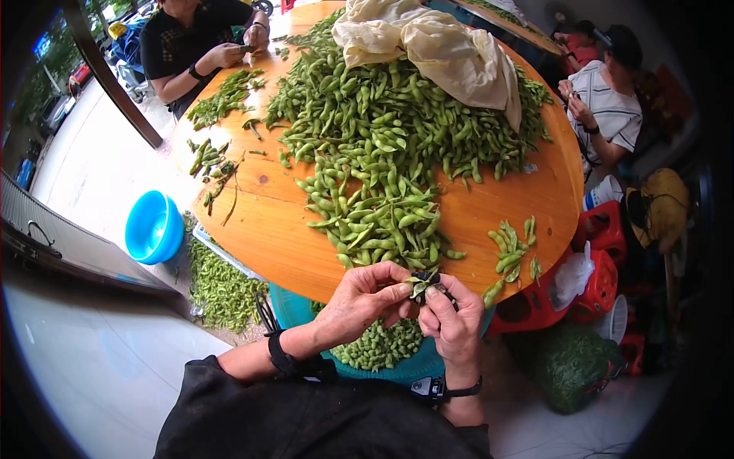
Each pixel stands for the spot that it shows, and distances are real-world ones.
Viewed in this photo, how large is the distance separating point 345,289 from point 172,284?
1.25 meters

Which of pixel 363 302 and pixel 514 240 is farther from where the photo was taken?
pixel 514 240

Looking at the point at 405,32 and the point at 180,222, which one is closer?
the point at 405,32

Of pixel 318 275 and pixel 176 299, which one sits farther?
pixel 176 299

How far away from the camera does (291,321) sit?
0.36 m

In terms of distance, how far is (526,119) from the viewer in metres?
0.43

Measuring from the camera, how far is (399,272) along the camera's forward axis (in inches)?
10.65

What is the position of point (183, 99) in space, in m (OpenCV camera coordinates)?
(-0.654, -0.446, 0.633)

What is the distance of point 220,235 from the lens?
1.135 ft

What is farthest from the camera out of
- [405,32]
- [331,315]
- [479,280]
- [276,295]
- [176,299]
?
[176,299]

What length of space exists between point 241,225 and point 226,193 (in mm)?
72

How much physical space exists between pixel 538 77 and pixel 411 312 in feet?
3.34

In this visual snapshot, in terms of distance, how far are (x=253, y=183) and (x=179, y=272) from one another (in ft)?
3.45

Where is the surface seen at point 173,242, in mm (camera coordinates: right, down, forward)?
(-931, 130, 932)

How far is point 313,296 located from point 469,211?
289mm

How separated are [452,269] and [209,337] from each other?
112.6cm

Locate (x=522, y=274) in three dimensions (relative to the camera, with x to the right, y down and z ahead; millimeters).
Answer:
(302, 105, 333)

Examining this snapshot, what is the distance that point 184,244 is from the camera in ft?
3.43

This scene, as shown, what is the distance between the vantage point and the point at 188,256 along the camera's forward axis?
1029mm

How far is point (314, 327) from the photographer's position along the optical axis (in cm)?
24.0

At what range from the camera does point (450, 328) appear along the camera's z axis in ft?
0.72

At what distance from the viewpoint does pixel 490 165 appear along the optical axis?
1.315 ft

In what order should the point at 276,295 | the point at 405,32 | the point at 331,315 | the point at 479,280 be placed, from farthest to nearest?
the point at 276,295 → the point at 479,280 → the point at 405,32 → the point at 331,315
